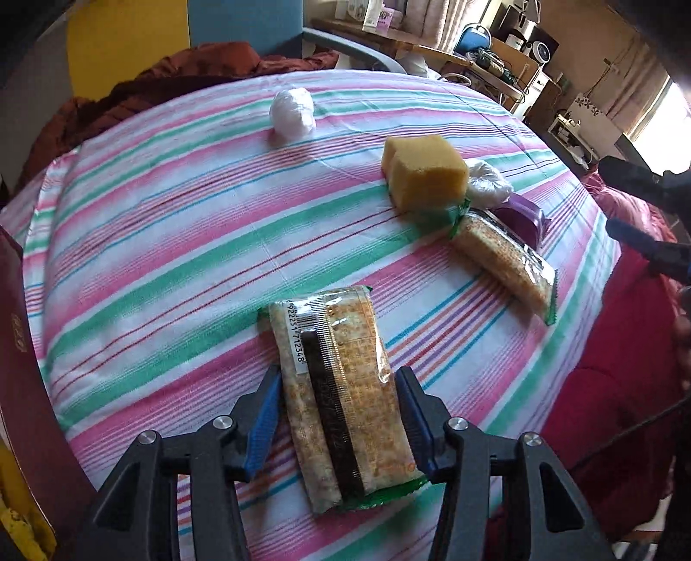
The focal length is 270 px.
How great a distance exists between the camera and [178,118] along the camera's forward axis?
20.6 centimetres

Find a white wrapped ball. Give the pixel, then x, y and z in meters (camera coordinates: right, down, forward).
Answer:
[490,185], at (0.124, -0.095, 0.178)

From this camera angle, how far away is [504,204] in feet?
0.597

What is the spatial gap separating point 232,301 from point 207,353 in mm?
32

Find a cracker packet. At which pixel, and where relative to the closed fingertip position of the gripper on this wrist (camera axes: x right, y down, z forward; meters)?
(340, 388), offset (0.001, 0.001, -0.025)

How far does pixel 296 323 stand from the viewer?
118mm

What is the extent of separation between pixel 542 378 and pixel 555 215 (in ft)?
0.808

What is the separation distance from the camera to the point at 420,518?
0.102m

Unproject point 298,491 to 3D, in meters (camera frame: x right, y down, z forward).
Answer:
(-0.020, 0.090, 0.101)

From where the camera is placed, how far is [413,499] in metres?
0.106

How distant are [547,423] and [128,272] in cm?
30.7

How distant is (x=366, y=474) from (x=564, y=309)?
22.8cm

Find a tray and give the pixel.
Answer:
(21,353)

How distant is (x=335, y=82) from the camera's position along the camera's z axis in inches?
11.30

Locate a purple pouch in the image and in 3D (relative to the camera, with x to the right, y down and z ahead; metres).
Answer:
[523, 218], at (0.154, -0.070, 0.176)

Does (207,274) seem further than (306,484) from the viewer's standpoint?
Yes

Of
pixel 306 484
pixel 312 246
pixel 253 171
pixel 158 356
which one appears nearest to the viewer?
pixel 306 484

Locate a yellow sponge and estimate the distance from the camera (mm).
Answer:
[426,171], 161 mm

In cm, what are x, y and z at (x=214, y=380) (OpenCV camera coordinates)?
(-6.2, 4.0, 11.8)

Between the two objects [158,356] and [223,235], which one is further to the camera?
[223,235]

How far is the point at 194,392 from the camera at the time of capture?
0.113 m

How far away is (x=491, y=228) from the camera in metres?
0.170
